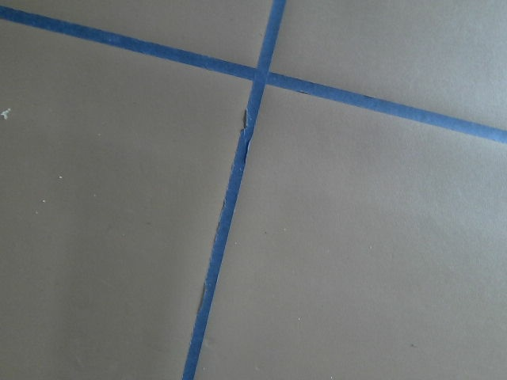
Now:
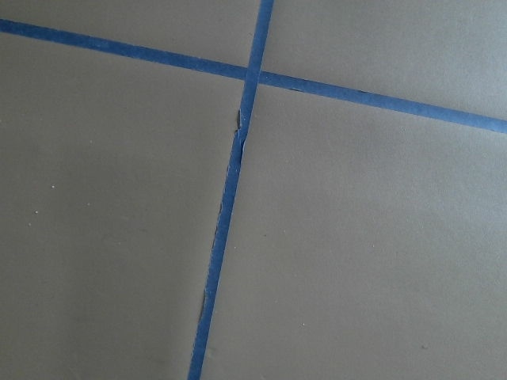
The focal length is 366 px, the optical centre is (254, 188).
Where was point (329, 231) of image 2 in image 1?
[329, 231]
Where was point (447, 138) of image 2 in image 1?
[448, 146]
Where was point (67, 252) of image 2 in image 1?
[74, 240]
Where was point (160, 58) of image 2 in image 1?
[170, 55]
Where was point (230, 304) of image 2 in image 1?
[229, 297]
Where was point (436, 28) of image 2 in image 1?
[445, 36]
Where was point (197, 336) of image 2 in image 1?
[196, 326]
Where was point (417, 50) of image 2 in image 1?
[424, 57]
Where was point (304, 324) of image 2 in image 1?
[300, 319]
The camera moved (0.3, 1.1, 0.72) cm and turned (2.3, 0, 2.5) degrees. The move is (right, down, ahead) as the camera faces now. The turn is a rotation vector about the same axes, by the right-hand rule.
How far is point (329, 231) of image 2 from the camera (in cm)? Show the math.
In image 1: (329, 231)
Lens distortion: small
With the camera's turn undone = (329, 231) rotated by (-2.3, 0, -2.5) degrees = (332, 243)
Shift in y = 243 − 231 = 12 px
Pixels from centre = 243 − 188 = 55 px
Depth = (focal length × move down − pixels from centre × move ahead) ÷ shift = (366 × 1.1 − 55 × 0.72) ÷ 12 = (402.6 − 39.6) ÷ 12 = 363 ÷ 12 = 30.2 cm
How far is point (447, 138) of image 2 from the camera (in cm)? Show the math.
In image 1: (448, 146)
Lens distortion: small
With the camera's turn undone = (448, 146) rotated by (-2.3, 0, -2.5) degrees = (445, 152)
Shift in y = 152 − 138 = 14 px
Pixels from centre = 152 − 188 = -36 px
Depth = (focal length × move down − pixels from centre × move ahead) ÷ shift = (366 × 1.1 − (-36) × 0.72) ÷ 14 = (402.6 − (-25.92)) ÷ 14 = 428.52 ÷ 14 = 30.6 cm
